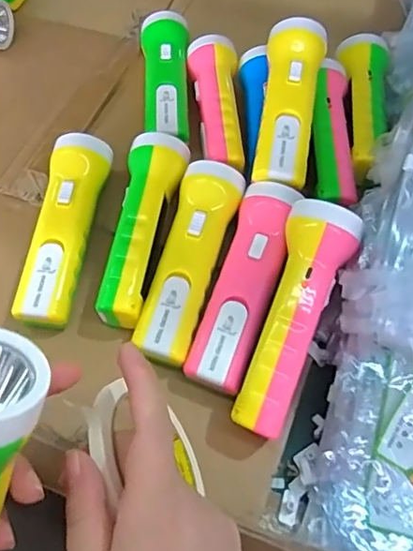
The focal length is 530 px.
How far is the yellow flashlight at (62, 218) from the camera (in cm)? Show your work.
Endpoints: (88, 134), (38, 326)
True span: about 16.6 cm
Apparent span = sqrt((88 - 38)^2 + (326 - 134)^2) = 198 px
Distance = focal length * true span / apparent span = 530 * 16.6 / 198 = 44.4 cm
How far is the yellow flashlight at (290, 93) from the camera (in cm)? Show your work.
Endpoints: (301, 17), (274, 181)
True span: about 14.5 cm
Apparent span = sqrt((301 - 274)^2 + (181 - 17)^2) = 166 px
Distance = focal length * true span / apparent span = 530 * 14.5 / 166 = 46.3 cm
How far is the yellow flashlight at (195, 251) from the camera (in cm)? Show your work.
Endpoints: (220, 163), (154, 360)
True span: about 16.6 cm
Apparent span = sqrt((220 - 154)^2 + (360 - 163)^2) = 208 px
Distance = focal length * true span / apparent span = 530 * 16.6 / 208 = 42.3 cm
